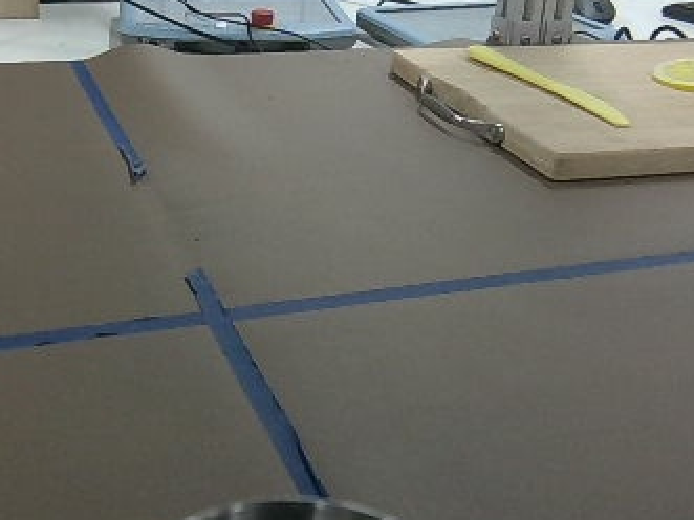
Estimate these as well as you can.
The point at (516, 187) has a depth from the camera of 56 cm.
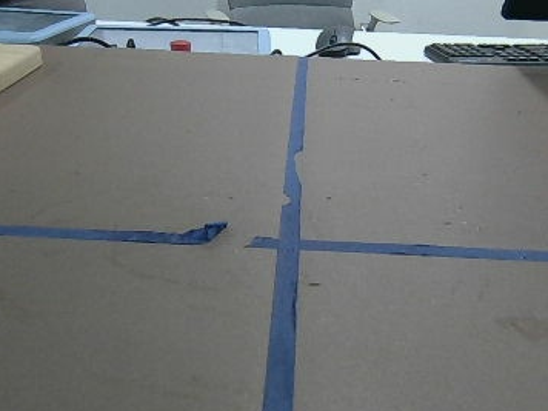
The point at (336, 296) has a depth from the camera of 31 cm.
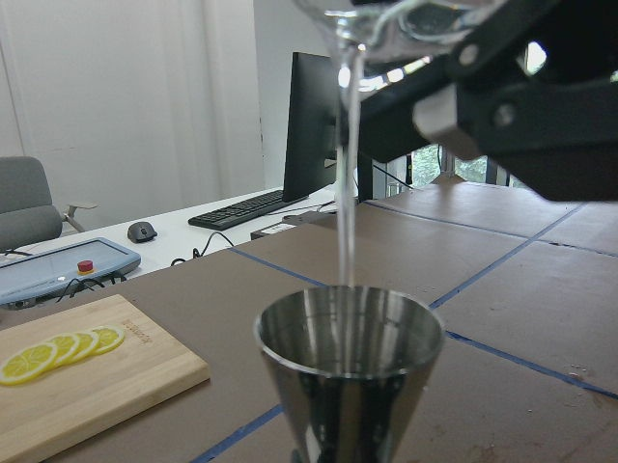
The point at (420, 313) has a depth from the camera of 20 cm.
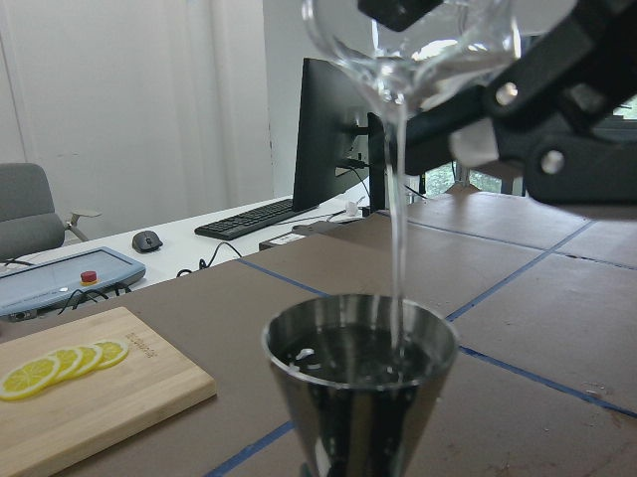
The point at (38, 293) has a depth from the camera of 90 cm.
